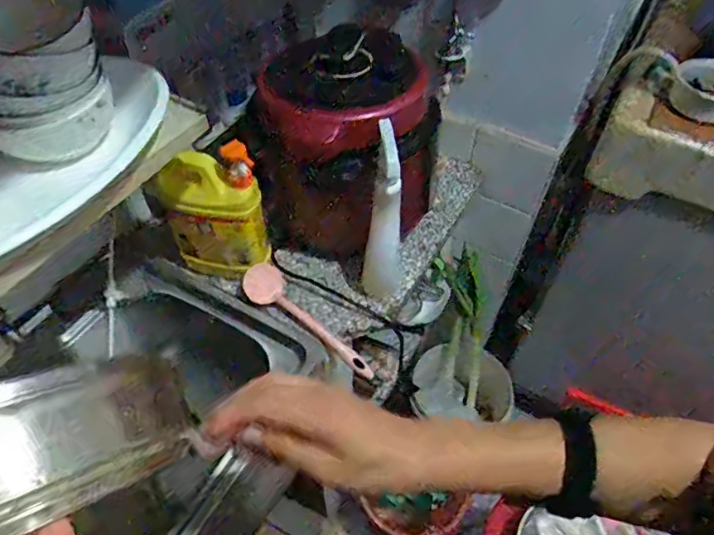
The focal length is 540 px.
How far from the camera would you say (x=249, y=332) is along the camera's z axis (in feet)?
2.70

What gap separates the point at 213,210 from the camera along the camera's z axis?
0.76 metres

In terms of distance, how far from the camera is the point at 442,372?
1.38 m

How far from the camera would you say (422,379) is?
4.565ft

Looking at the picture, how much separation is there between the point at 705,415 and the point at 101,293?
1.11m

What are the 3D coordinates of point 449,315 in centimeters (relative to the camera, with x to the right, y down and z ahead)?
(22.4, 11.6, 130.2)

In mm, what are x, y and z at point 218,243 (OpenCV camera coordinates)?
(-208, -35, 804)

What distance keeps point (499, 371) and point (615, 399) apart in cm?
27.4

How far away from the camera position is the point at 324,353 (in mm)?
811

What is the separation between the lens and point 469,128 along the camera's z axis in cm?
98.5

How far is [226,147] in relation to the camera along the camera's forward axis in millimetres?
689

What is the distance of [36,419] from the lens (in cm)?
36.8

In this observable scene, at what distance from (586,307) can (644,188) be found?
32.0cm

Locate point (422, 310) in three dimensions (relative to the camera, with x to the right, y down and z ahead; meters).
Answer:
(0.140, 0.091, 1.141)

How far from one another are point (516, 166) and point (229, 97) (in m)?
0.52

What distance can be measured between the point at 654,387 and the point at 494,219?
0.48m

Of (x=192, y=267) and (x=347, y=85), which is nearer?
(x=347, y=85)

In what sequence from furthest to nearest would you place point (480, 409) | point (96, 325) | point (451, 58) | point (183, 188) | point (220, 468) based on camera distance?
point (480, 409) → point (451, 58) → point (96, 325) → point (183, 188) → point (220, 468)

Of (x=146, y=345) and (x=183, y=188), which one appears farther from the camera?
(x=146, y=345)

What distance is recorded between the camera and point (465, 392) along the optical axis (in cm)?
139.8

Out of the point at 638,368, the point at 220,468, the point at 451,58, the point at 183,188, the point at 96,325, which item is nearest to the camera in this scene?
the point at 220,468

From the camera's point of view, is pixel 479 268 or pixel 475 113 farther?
pixel 479 268

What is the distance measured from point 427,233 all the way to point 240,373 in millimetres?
390
